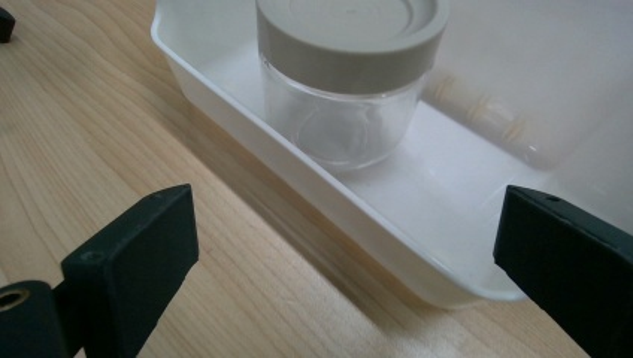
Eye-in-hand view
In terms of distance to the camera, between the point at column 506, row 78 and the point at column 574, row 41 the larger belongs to the point at column 506, row 78.
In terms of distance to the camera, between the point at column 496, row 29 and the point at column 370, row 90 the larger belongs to the point at column 496, row 29.
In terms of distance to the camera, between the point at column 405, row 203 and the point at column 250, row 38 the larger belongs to the point at column 250, row 38.
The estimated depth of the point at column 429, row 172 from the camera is 19.3 centimetres.
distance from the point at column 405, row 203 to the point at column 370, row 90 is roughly 8.1 centimetres
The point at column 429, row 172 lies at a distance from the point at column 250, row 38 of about 16.2 centimetres.
